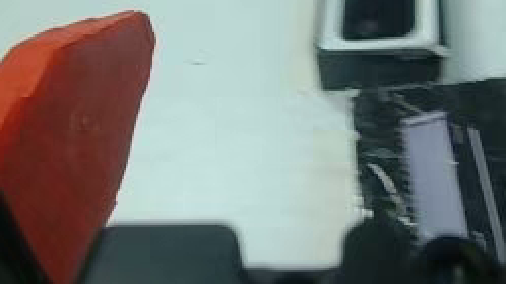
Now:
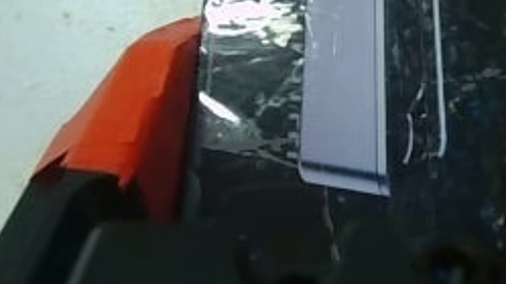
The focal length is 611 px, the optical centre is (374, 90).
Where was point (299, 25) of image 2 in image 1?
out of view
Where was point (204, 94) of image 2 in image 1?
out of view
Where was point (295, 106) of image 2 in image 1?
out of view
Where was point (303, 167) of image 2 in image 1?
out of view
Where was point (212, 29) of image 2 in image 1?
out of view
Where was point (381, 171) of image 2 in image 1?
out of view
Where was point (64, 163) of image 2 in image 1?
on the gripper
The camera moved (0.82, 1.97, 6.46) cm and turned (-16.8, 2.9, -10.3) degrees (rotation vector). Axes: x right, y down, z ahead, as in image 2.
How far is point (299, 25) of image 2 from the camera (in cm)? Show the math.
In image 1: out of view, so can't triangulate
Depth ≈ 10.1 cm
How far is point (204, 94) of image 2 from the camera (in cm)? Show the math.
In image 1: out of view, so can't triangulate
Depth ≈ 9.7 cm
